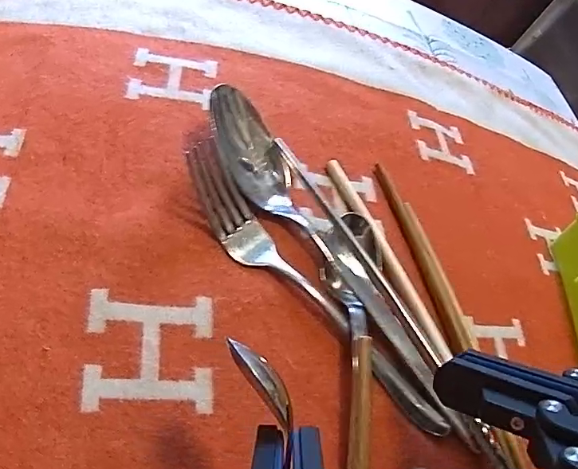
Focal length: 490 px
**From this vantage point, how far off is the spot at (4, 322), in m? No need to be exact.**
About 0.17 meters

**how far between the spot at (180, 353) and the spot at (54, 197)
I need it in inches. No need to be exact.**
About 4 inches

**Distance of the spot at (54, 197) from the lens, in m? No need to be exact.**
About 0.21 meters

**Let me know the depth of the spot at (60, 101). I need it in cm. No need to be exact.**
About 24 centimeters

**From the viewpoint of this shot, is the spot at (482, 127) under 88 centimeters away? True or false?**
True

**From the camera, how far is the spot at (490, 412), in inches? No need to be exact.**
About 6 inches

